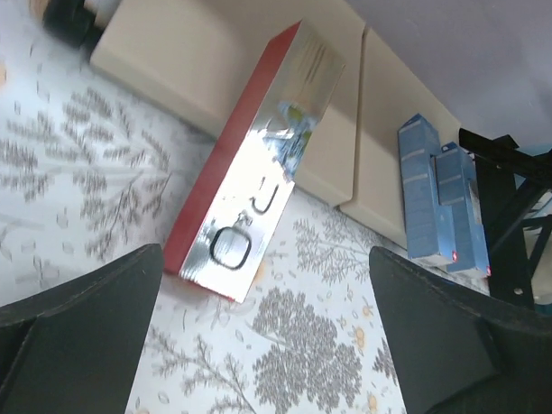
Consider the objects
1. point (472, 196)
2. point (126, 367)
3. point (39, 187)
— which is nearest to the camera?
point (126, 367)

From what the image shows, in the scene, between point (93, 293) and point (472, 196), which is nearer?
point (93, 293)

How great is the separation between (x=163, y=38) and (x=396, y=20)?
0.346 meters

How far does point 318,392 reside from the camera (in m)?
0.279

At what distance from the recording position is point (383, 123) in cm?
39.8

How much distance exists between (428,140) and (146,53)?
1.003 ft

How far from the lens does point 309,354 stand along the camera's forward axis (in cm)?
28.2

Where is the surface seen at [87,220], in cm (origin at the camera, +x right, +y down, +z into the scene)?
(-10.8, 0.8, 19.9)

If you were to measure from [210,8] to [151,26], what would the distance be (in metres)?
0.060

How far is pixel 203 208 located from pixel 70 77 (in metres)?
0.117

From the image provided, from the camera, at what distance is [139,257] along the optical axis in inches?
4.88

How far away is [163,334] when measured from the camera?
21.2cm

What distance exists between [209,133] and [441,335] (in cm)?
21.0

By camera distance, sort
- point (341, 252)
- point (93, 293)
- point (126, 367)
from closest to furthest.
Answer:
point (93, 293), point (126, 367), point (341, 252)

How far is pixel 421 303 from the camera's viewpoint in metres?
0.100

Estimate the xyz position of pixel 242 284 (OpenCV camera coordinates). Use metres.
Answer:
(-0.020, 0.046, 0.208)

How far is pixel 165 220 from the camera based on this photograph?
0.756 feet

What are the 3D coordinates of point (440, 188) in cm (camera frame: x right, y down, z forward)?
(20.5, -2.2, 44.4)

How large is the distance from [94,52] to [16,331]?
0.629 ft

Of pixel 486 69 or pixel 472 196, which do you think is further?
pixel 486 69

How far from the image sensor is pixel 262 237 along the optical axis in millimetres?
217

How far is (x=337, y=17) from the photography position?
0.386 meters
